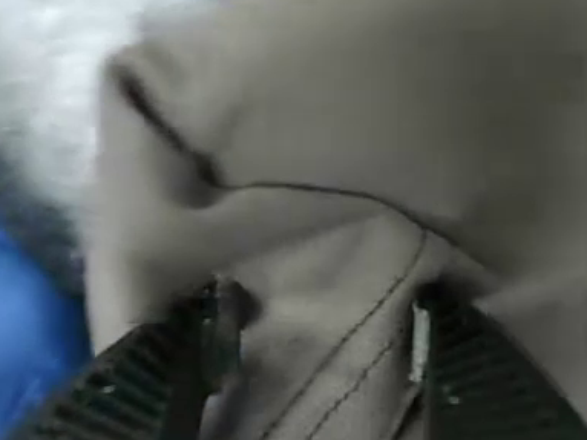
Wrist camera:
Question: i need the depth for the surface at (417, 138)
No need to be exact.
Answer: 12 centimetres

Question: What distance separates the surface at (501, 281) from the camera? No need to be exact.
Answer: 13 centimetres

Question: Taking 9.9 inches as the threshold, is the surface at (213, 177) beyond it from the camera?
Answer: No

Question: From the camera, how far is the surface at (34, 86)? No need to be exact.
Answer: 11 centimetres

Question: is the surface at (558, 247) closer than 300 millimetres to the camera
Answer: Yes

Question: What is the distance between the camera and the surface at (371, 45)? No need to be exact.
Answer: 10 centimetres

